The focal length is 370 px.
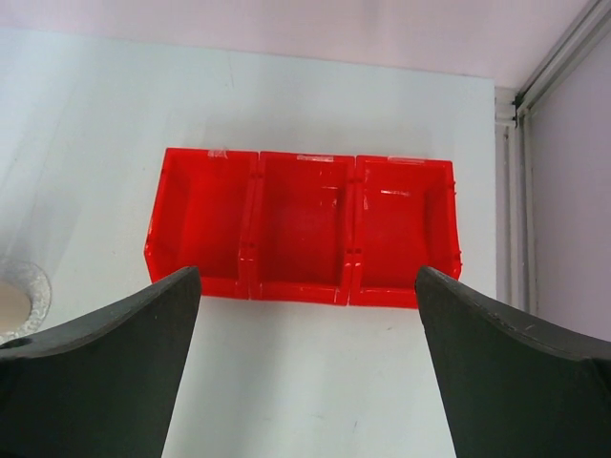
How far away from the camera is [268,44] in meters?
0.593

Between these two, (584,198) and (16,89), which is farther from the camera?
(16,89)

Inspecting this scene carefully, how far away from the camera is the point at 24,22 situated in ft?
2.050

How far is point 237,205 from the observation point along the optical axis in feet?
1.741

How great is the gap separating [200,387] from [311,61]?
1.683ft

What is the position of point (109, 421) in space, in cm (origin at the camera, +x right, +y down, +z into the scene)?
(-4.5, 4.3, 8.3)

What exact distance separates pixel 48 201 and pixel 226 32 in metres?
0.371

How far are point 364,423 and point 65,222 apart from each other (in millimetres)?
488

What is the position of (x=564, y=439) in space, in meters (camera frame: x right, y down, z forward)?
(0.046, 0.038, 0.067)

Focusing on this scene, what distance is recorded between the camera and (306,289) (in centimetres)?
45.0

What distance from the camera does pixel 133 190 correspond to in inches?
21.40

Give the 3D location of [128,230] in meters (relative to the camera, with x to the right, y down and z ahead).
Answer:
(-0.256, -0.002, 0.524)

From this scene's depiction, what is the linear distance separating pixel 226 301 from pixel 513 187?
45.4 cm

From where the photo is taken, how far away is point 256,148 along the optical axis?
1.842 ft

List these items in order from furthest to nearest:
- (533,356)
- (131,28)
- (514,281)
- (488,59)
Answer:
1. (131,28)
2. (488,59)
3. (514,281)
4. (533,356)

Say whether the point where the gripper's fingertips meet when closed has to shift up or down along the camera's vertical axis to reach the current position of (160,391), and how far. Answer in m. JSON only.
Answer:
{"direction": "down", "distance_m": 0.031}

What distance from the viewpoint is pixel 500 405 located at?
3.31 inches

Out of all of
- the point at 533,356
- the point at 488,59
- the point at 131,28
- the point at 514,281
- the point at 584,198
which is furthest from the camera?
the point at 131,28

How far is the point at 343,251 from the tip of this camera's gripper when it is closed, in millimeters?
299

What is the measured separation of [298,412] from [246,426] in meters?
0.064

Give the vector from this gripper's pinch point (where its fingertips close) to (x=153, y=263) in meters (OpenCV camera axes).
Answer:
(-0.184, 0.022, 0.292)

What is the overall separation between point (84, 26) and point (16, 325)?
1.584 feet

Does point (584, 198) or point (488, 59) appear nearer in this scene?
point (584, 198)

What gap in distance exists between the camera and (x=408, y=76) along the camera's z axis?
59.6 centimetres

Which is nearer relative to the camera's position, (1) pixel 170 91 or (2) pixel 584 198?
(2) pixel 584 198

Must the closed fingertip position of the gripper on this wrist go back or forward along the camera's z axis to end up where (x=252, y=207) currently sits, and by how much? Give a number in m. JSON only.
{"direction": "forward", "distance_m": 0.298}

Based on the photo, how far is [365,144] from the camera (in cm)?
56.0
